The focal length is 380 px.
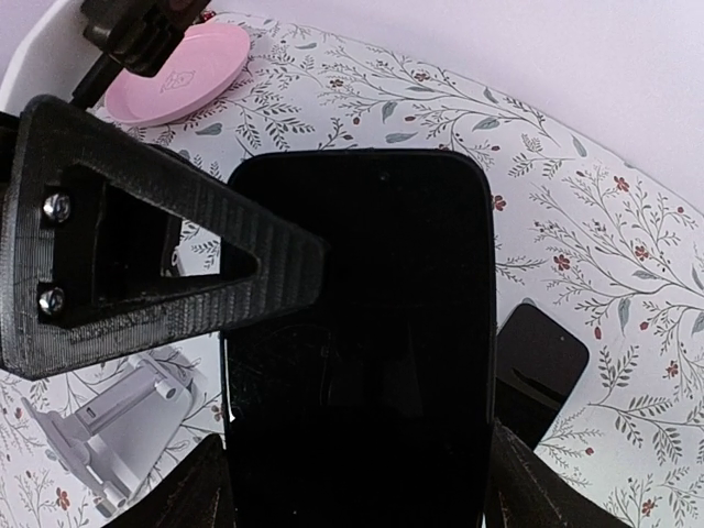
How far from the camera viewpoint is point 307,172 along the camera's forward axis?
0.303 feet

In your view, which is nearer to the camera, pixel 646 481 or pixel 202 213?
pixel 202 213

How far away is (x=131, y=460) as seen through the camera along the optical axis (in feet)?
0.73

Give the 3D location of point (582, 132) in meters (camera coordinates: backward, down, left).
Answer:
(-0.328, -0.136, -0.241)

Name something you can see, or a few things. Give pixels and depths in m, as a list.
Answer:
- pink plate [180,72]: 0.407 m
- black phone [359,329]: 0.088 m

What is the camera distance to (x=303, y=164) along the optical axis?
0.09 metres

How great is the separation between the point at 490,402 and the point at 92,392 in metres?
0.31

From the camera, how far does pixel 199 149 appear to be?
0.35 m

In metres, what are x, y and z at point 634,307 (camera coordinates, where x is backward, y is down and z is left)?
(-0.248, 0.038, -0.232)

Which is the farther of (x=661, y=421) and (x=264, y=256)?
(x=661, y=421)

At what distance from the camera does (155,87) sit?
399mm

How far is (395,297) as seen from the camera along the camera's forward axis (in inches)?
3.48

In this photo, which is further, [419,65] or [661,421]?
[419,65]

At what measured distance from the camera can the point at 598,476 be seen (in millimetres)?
198

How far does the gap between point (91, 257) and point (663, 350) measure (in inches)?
14.29

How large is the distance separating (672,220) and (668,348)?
13.5 cm

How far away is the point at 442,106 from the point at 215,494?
1.207ft

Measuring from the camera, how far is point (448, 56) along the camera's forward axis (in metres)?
0.36
